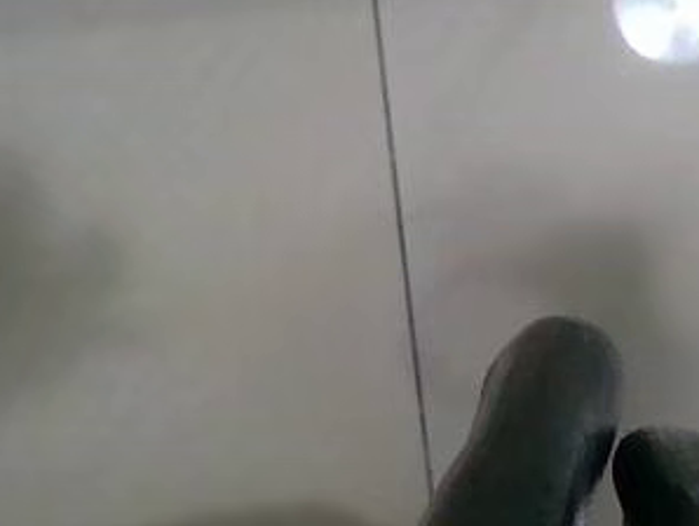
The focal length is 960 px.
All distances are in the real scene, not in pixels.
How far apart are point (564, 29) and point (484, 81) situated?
0.068 m

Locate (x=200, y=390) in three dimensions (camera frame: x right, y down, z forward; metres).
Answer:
(-0.102, 0.089, 0.671)

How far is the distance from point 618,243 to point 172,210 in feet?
1.017

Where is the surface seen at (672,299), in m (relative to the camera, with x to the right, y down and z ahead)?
(0.223, 0.024, 0.636)

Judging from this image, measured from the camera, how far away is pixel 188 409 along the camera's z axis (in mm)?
670

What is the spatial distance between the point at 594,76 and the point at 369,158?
0.169 metres

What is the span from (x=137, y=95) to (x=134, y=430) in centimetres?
23.2

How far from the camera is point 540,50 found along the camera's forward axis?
67.8 cm

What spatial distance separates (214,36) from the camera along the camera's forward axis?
2.318 ft

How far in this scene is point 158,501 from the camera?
663mm

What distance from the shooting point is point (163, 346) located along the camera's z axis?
679mm

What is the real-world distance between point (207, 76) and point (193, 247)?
120mm

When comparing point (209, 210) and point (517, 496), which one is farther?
point (209, 210)

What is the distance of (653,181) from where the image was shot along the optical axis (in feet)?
2.138

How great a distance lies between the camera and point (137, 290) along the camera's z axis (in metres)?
0.687

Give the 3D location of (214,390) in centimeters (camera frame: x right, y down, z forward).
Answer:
(-9.2, 8.9, 67.0)

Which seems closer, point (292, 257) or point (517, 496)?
point (517, 496)

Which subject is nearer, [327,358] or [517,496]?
[517,496]

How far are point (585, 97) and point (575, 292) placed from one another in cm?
13.9

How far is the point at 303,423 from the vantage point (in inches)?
25.91

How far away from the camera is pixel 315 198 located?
2.239 feet
